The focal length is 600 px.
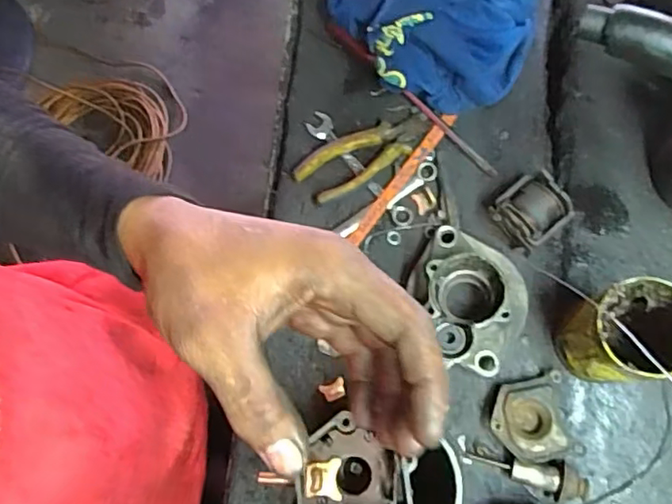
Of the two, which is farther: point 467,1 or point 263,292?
point 467,1

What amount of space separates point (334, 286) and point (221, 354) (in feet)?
0.170

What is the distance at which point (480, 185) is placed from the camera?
23.51 inches

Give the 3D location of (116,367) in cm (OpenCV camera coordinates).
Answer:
(-18.1, 9.5, 49.9)

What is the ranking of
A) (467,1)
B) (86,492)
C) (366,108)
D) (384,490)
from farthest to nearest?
(366,108), (467,1), (86,492), (384,490)

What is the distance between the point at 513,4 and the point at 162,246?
0.469 meters

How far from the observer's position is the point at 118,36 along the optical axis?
164.0 cm

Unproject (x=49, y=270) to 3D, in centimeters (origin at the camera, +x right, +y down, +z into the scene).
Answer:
(-26.3, 1.7, 55.4)

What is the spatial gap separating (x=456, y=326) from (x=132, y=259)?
328mm

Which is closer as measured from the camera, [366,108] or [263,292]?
[263,292]

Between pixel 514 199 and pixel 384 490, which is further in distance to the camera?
pixel 514 199

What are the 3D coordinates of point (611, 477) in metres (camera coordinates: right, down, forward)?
(0.240, 0.196, 0.525)

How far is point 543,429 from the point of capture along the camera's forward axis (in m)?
0.519

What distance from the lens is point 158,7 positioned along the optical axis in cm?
163.6

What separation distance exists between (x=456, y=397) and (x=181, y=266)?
0.372m

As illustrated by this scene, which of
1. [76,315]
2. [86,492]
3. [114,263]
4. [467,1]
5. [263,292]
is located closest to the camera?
[263,292]

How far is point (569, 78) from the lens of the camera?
0.636 metres

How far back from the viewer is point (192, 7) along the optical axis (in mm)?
1645

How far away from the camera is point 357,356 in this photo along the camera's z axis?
0.299m

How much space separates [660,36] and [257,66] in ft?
4.460

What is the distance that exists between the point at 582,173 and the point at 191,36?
1.326m

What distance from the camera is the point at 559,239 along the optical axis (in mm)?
579

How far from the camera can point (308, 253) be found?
246mm
